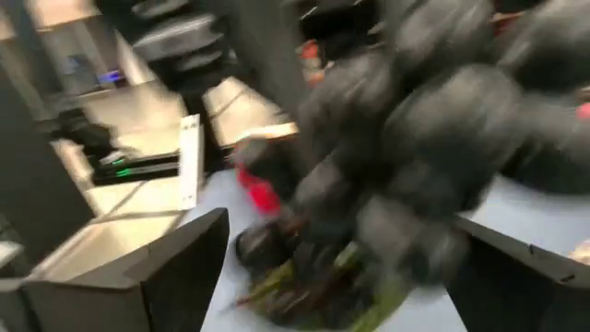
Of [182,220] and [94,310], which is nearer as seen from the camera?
[94,310]

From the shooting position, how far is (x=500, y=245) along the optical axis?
0.073m

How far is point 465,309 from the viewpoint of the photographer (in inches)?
3.28

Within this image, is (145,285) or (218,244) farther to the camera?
(218,244)

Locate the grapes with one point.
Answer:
(433, 120)

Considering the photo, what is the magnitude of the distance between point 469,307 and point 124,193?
22.87 inches

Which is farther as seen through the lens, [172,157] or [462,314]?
[172,157]

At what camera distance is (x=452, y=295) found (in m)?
0.089

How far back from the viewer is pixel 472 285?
8.0cm

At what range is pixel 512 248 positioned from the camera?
71 mm

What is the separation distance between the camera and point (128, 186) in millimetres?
560

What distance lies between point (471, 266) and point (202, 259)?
2.88 inches

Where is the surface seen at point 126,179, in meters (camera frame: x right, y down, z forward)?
(-0.326, 0.022, 0.569)

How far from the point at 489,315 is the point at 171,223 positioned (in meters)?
0.407

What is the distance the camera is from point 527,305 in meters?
0.063

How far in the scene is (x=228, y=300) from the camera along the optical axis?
278mm

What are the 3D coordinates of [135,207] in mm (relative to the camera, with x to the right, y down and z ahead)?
(-260, 63, 479)

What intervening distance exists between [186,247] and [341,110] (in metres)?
0.051
